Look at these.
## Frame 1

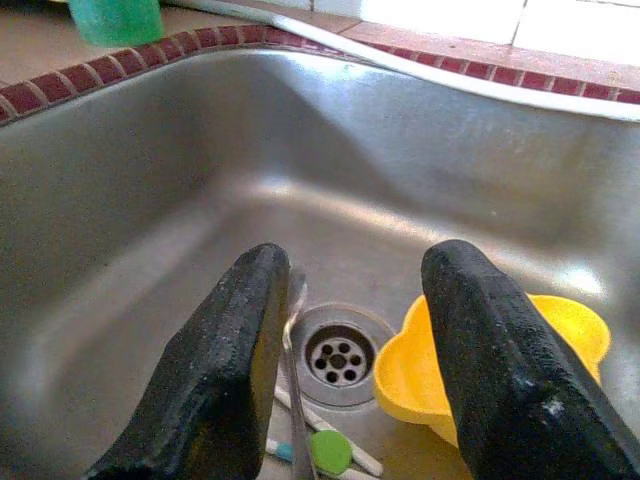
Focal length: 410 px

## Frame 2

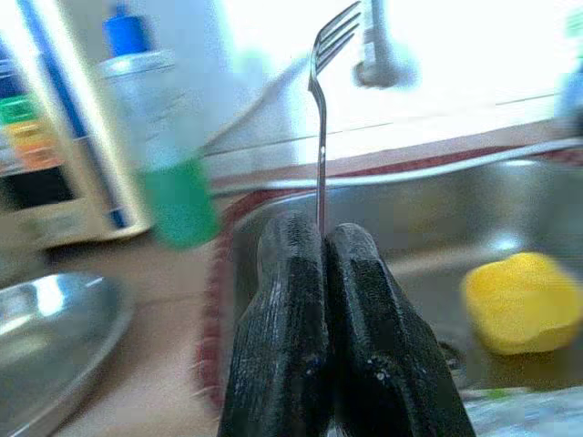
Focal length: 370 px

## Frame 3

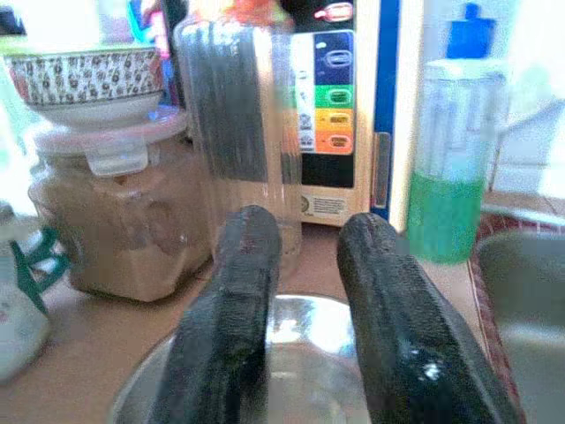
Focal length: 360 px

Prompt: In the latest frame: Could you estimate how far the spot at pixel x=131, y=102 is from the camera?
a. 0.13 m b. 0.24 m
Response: b

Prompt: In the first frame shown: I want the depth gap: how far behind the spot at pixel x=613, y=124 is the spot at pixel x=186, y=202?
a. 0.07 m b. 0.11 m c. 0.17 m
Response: b

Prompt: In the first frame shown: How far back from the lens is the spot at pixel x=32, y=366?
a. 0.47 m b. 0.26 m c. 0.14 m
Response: b

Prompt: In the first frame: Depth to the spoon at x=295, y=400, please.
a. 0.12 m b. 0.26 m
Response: b

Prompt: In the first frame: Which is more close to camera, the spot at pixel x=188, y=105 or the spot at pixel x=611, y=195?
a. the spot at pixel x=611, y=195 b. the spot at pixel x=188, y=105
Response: a

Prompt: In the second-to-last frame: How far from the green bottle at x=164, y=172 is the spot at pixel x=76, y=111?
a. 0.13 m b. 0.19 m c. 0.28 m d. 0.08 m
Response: d

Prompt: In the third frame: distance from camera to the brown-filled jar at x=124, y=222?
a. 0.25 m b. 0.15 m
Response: a

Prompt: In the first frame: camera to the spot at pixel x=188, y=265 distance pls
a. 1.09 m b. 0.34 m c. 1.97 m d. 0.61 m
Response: b

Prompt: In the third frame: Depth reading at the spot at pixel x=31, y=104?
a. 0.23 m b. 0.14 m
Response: a

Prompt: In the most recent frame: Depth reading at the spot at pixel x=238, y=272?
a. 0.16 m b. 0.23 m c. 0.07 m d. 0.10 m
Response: c

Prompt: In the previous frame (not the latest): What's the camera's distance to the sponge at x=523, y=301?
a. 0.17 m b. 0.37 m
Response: b

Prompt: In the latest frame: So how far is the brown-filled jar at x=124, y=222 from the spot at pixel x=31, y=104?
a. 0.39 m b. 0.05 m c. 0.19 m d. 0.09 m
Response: d

